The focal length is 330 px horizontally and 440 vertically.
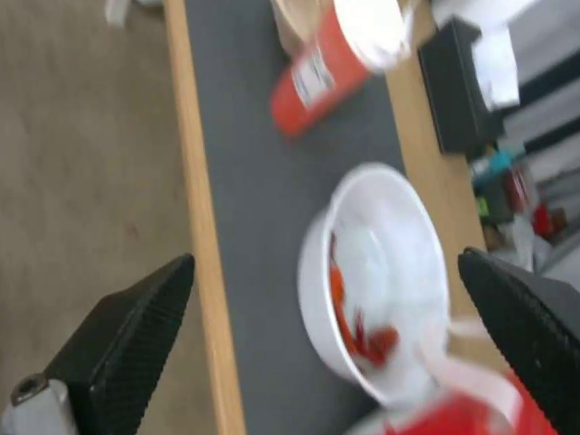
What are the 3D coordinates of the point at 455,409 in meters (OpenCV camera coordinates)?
(0.157, 0.137, 0.301)

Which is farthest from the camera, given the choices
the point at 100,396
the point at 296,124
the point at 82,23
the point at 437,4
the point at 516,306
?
the point at 82,23

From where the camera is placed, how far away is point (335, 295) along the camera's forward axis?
1.473 ft

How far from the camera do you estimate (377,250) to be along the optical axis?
544 mm

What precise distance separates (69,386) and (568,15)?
98.0 cm

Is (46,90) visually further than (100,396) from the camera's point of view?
Yes

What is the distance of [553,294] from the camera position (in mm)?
86

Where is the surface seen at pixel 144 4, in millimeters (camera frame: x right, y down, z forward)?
(-546, -601, 1251)

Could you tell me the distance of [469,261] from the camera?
114 millimetres

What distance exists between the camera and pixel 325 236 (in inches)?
15.04

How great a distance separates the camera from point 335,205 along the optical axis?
0.400m

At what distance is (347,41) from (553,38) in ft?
2.375

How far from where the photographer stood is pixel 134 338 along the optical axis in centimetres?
8.4

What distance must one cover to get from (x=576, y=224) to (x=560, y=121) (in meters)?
1.656

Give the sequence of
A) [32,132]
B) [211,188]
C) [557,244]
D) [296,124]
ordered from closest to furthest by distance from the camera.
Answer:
[211,188] < [296,124] < [32,132] < [557,244]

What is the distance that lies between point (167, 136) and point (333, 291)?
38.35 inches

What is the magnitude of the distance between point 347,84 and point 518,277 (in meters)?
0.317

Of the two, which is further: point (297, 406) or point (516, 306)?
point (297, 406)

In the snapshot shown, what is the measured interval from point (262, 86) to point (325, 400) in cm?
34.7

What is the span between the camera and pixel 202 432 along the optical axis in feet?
3.574

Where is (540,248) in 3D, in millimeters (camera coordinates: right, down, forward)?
(1873, 172, 2375)

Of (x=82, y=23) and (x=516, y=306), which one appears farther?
(x=82, y=23)

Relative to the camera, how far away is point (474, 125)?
670 mm
